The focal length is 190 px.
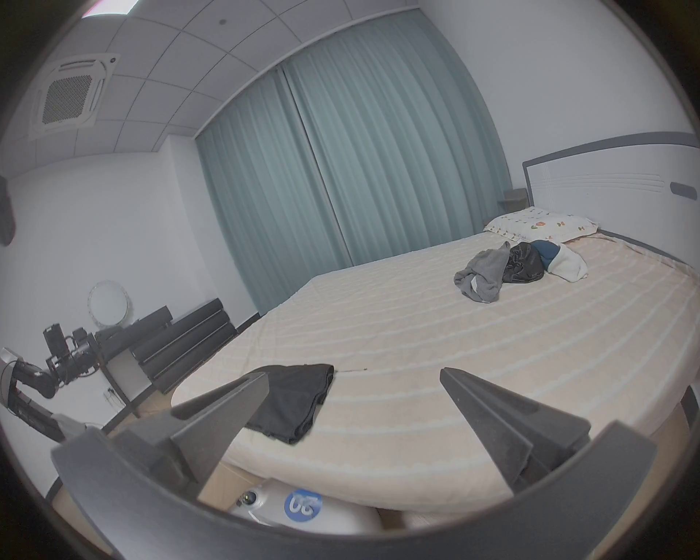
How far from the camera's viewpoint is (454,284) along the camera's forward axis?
69.4 cm

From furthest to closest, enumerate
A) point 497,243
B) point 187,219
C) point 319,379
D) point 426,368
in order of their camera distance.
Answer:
point 187,219
point 497,243
point 319,379
point 426,368

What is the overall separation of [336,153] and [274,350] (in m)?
1.711

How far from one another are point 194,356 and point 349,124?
2851 millimetres

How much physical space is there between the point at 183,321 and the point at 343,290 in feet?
6.288

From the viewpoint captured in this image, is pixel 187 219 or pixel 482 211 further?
pixel 187 219

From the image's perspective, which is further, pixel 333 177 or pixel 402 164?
pixel 333 177

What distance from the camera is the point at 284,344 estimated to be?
2.309 ft

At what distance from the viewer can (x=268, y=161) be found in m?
1.759

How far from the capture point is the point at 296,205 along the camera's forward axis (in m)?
1.842

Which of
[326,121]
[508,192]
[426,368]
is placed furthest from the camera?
[326,121]

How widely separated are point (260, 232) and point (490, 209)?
8.011 ft

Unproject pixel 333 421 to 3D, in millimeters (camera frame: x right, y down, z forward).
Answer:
(-33, 283, 327)

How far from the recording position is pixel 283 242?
2044 millimetres

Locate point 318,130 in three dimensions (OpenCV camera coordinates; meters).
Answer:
(-0.296, -1.443, 1.511)

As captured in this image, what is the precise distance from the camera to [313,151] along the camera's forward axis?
159.8 centimetres

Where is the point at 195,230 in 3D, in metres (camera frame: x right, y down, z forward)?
(-1.925, -0.623, 1.918)

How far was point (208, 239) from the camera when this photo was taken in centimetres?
206.5

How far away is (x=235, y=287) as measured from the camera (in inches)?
91.90

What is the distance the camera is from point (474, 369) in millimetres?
324

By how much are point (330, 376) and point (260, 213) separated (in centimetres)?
211.4

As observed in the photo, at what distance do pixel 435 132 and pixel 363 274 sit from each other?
1373mm

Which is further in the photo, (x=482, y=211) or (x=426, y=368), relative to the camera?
(x=482, y=211)
